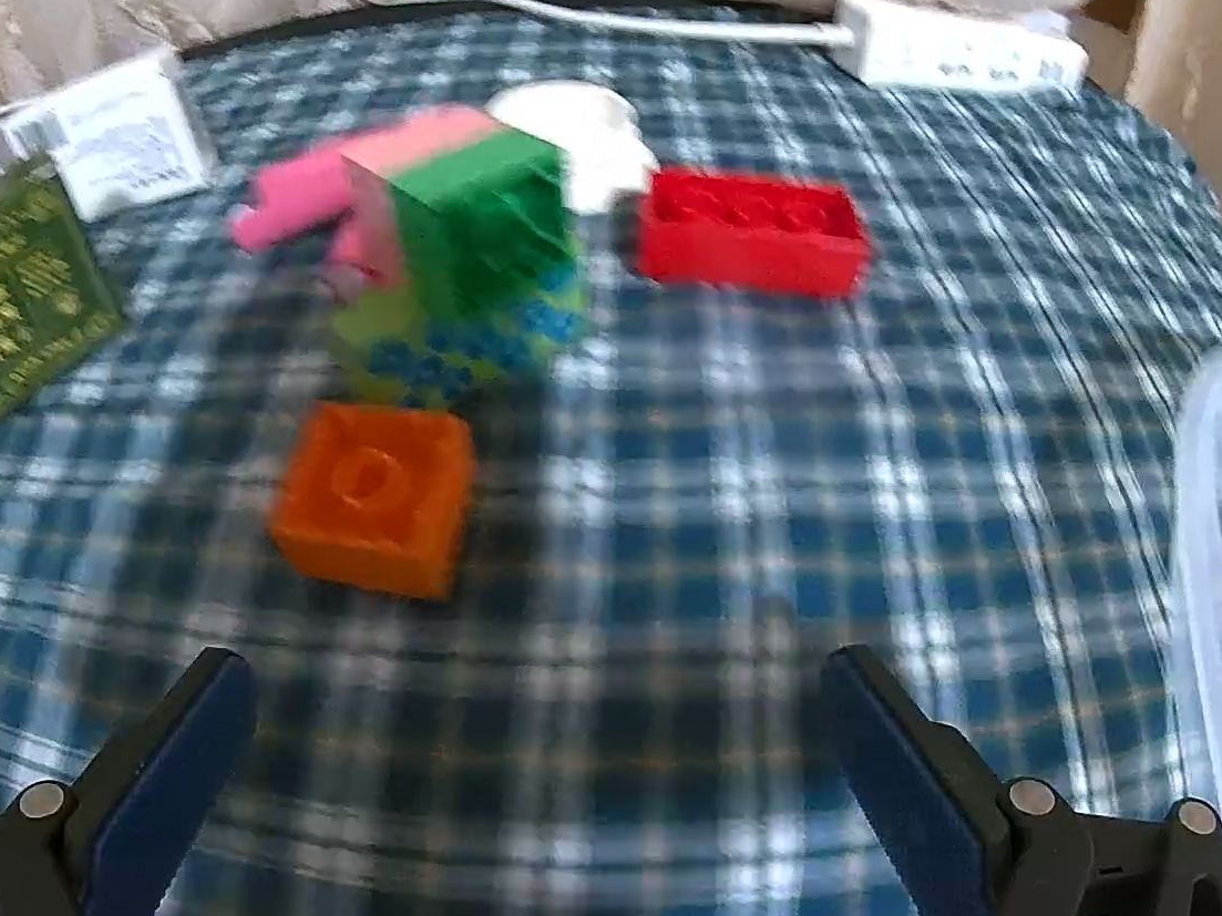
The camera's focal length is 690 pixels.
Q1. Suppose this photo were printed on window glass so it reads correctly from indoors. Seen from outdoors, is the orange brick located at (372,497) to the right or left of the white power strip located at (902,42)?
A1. Right

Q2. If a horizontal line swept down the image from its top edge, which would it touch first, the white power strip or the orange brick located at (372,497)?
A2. The white power strip

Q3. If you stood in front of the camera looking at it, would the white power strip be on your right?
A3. No

